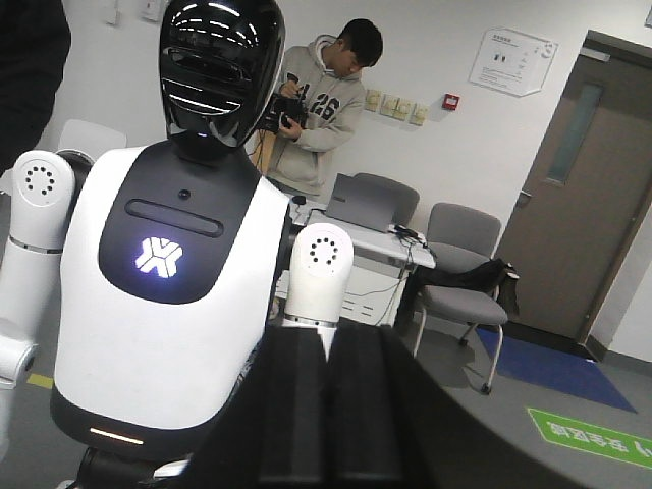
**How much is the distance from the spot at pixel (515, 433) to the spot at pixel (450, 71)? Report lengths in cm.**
218.6 centimeters

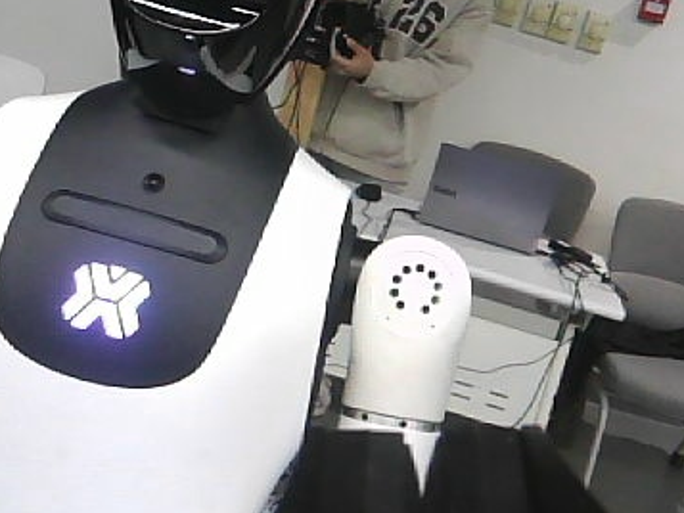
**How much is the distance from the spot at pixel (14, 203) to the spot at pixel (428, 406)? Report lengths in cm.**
34.3 centimeters

